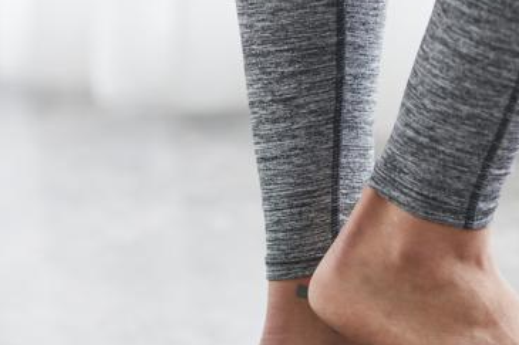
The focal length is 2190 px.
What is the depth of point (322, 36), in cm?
133.3
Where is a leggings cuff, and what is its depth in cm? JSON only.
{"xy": [427, 202], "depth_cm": 127.5}
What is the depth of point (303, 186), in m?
1.364
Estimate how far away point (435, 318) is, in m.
1.303
